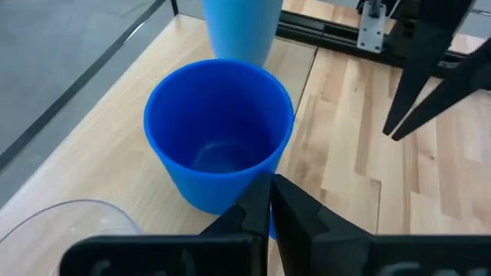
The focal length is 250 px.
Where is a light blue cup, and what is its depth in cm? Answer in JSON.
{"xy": [241, 19], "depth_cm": 20.6}
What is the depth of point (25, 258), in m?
0.177
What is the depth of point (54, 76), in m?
1.540
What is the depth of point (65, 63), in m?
1.600
